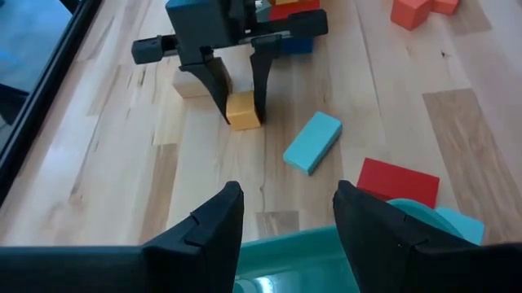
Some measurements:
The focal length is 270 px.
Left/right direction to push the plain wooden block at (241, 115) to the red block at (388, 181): right.
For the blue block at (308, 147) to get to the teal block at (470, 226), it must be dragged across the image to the right.
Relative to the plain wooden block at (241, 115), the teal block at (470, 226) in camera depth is closer.
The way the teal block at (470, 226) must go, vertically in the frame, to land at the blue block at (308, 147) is up.
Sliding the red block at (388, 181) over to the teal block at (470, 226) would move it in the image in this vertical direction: down.
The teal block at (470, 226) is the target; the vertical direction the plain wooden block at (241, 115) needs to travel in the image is down.
